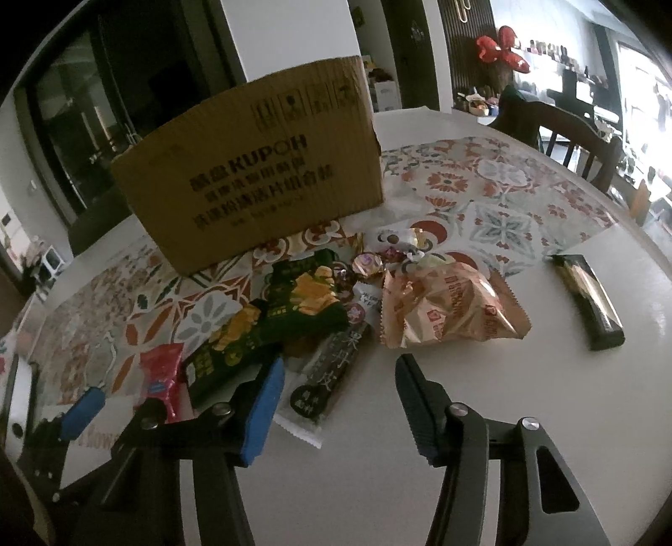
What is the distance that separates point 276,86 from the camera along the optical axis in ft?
0.467

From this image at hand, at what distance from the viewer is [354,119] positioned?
0.177 m

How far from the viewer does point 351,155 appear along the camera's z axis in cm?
20.1

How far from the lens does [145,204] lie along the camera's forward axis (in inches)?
6.82

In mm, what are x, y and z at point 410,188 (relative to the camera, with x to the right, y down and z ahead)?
(78, -111, 265)

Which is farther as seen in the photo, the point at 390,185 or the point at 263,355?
the point at 390,185

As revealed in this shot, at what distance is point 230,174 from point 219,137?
0.111 feet

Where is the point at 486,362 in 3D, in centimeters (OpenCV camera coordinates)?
(8.5, 4.3, 12.9)

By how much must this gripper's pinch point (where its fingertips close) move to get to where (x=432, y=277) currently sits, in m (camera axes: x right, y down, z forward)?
(0.050, -0.043, 0.009)

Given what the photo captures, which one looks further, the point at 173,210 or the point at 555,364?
the point at 173,210

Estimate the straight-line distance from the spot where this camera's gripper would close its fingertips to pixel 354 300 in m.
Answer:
0.054

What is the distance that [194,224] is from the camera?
206 mm

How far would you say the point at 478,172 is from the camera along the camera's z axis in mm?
270

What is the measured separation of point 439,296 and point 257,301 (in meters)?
0.123

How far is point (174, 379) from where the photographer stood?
0.150 metres

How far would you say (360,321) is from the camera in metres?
0.151

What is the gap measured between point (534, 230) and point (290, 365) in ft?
0.778

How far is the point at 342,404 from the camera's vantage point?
13.4 centimetres

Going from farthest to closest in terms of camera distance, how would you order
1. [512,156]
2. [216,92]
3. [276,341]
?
[216,92], [512,156], [276,341]

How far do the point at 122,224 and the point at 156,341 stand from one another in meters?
0.590

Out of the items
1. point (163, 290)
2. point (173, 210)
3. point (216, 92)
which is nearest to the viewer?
point (173, 210)

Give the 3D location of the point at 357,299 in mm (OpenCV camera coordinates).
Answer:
(12, 7, 176)

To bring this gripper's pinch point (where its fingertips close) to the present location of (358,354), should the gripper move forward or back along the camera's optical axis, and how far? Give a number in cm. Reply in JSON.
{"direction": "forward", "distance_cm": 2.4}

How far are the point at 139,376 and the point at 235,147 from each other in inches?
8.48

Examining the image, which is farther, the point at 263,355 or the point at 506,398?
the point at 263,355

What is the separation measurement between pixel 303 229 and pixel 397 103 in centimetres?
357.6

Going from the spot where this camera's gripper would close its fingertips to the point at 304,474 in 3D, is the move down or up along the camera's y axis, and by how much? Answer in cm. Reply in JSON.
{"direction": "down", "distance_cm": 6.2}
